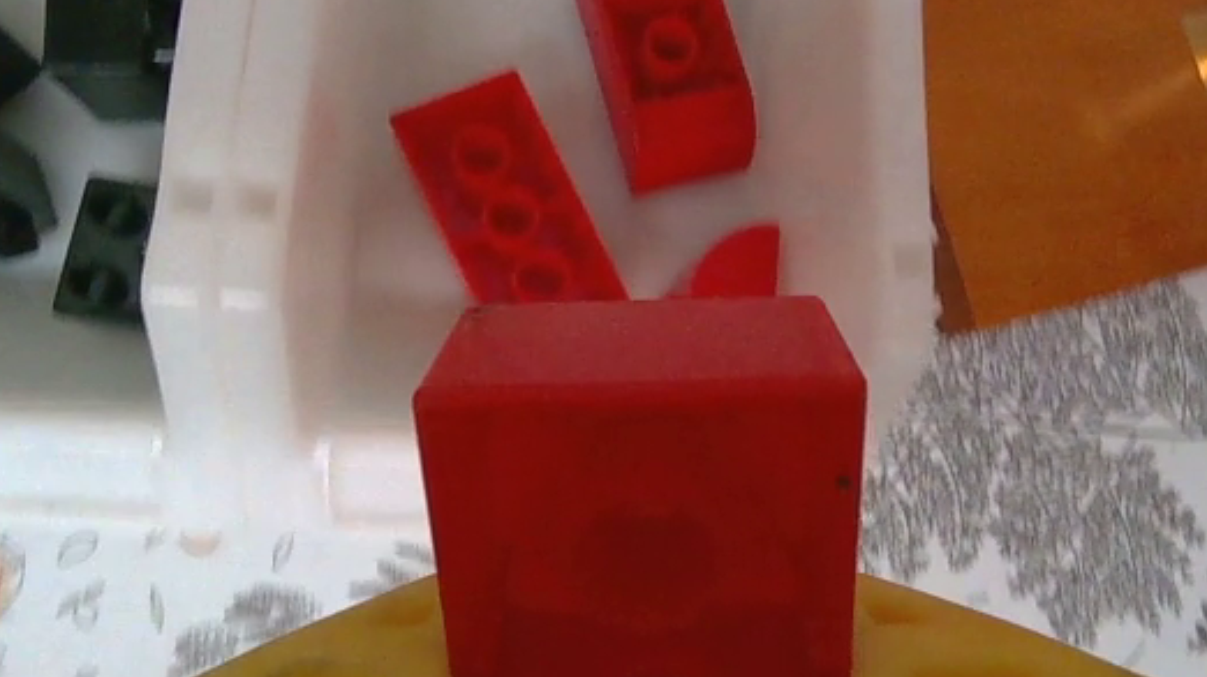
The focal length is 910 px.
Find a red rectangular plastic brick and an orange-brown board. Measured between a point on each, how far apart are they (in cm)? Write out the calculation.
Red rectangular plastic brick: pixel (643, 463), depth ≈ 5.9 cm
Orange-brown board: pixel (1090, 172), depth ≈ 24.2 cm
Gap across the image ≈ 12.8 cm
Depth gap = 24.2 - 5.9 = 18.3 cm
Total distance = √(gap across the image² + depth gap²) = √(12.8² + 18.3²) = 22.3 cm
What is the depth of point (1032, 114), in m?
0.242
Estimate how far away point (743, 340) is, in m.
0.065
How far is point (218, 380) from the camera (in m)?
0.149
